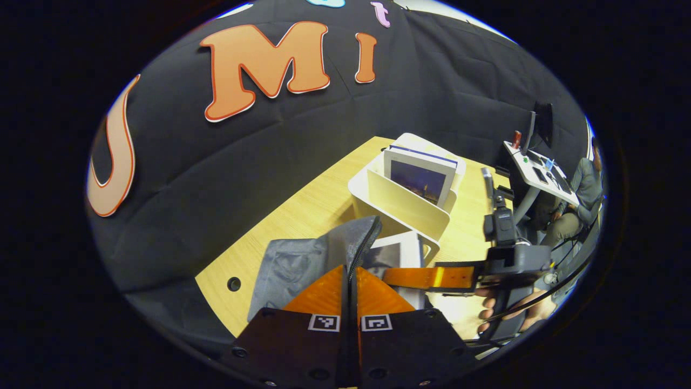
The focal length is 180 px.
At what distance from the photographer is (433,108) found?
982 millimetres

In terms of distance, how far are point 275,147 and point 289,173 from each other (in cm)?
13.1

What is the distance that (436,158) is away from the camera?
0.318m

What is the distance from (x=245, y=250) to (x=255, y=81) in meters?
0.558

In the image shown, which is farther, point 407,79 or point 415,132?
point 415,132

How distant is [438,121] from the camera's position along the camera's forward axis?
103.1cm

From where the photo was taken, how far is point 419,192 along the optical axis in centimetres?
38.7

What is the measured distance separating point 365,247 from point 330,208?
1.409 feet

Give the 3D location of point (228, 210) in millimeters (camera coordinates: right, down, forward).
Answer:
(-344, 43, 423)

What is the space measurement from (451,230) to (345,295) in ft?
1.544

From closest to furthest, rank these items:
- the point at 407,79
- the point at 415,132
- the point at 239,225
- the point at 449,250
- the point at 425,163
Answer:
1. the point at 425,163
2. the point at 449,250
3. the point at 239,225
4. the point at 407,79
5. the point at 415,132

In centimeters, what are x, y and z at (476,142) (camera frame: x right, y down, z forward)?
(97.5, -46.4, 94.8)

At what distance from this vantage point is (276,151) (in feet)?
1.512

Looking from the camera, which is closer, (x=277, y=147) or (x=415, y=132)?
(x=277, y=147)

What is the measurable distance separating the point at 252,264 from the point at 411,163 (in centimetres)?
53.8

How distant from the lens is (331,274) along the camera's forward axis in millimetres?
123

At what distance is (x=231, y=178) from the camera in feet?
1.263

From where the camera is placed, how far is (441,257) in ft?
1.251

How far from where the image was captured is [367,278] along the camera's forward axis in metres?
0.116

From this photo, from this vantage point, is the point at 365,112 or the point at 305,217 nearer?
the point at 305,217

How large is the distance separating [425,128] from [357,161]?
81.8cm

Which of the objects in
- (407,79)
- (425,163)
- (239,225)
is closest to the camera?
(425,163)

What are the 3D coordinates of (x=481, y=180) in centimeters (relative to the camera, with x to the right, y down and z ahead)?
(59.2, -8.5, 57.4)
